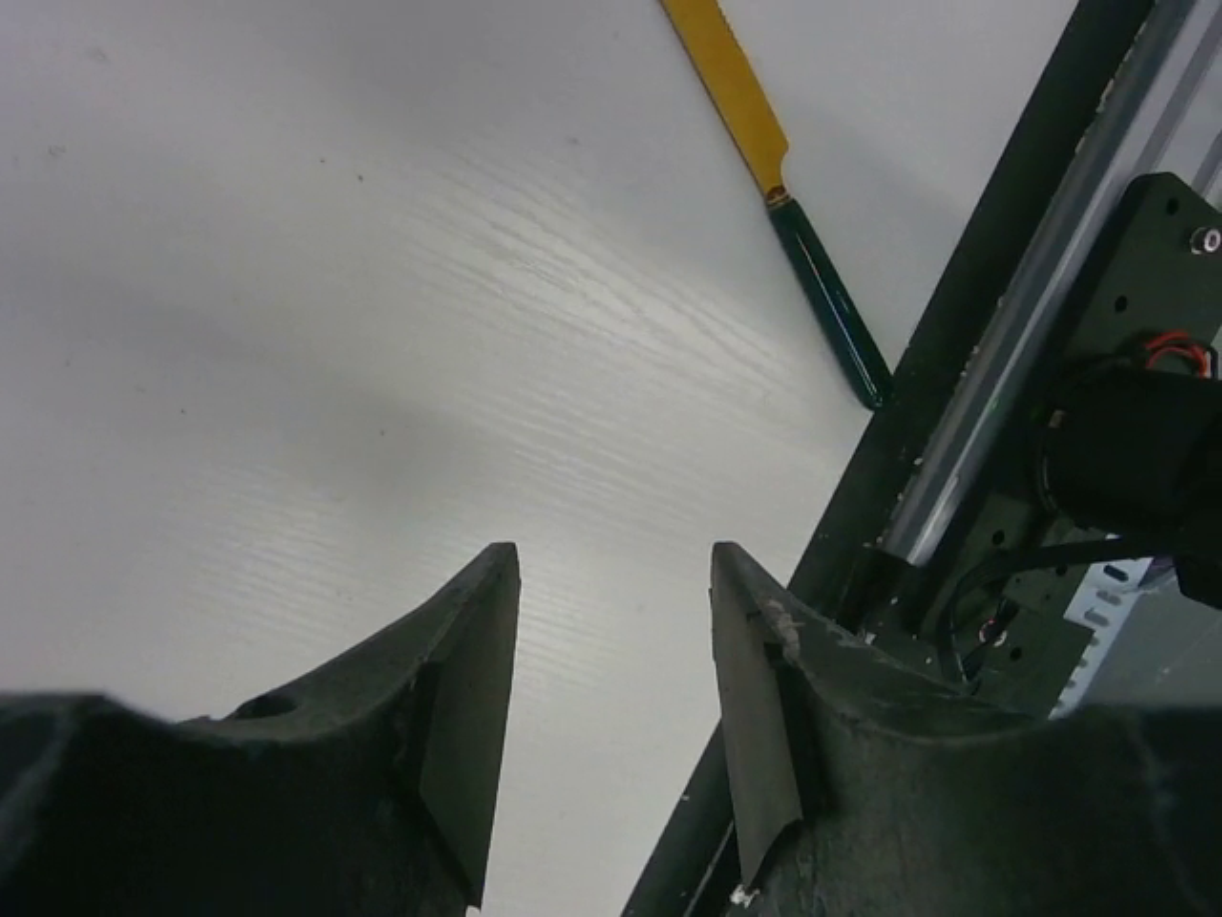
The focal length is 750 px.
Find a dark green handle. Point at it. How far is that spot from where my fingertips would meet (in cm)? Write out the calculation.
Where the fingertips would meet: pixel (610, 553), depth ≈ 14.9 cm
Dark green handle: pixel (863, 363), depth ≈ 25.5 cm
Ahead = object depth - fingertip depth = 25.5 - 14.9 = 10.6 cm
Right of the fingertips ≈ 8.5 cm
Down from the fingertips ≈ -5.1 cm
Straight-line distance = √(ahead² + right² + down²) = √(10.6² + 8.5² + (-5.1)²) = 14.5 cm
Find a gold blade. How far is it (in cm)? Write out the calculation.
Pixel: (701, 27)
Edges: (714, 101), (757, 79)
Span in pixels = √((757 - 714)² + (101 - 79)²) = 48 px
Real span ≈ 1.5 cm
Distance from the camera = focal length · real span / span in pixels = 750 · 1.5 / 48 = 23.4 cm
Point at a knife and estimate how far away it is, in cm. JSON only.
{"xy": [722, 67], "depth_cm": 22.1}
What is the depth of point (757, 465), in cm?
26.2
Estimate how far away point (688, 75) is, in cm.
22.2
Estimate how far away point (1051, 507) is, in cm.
28.5
